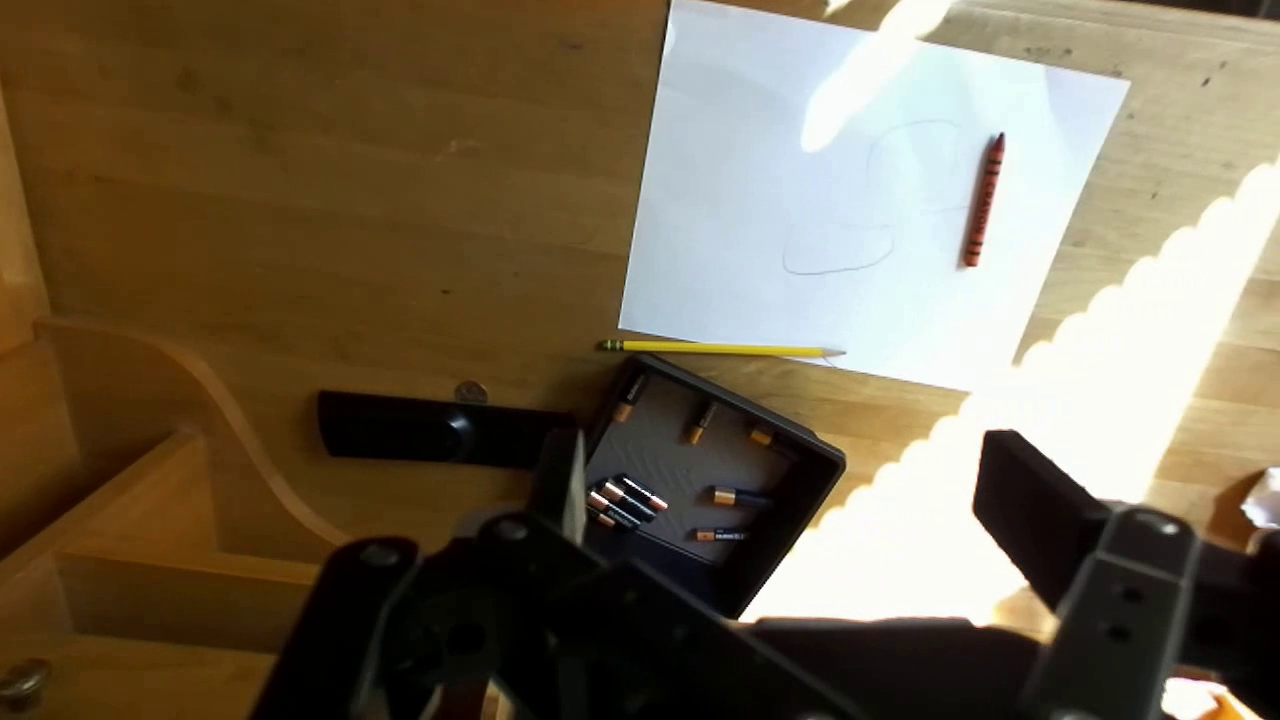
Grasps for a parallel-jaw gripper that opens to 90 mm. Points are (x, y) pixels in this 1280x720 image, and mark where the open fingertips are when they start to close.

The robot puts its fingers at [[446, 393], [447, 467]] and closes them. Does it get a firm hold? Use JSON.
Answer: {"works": true}

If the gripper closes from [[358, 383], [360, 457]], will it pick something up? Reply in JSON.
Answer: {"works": false, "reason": "off_balance"}

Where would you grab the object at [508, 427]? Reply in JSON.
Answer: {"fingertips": [[445, 468], [446, 392]]}

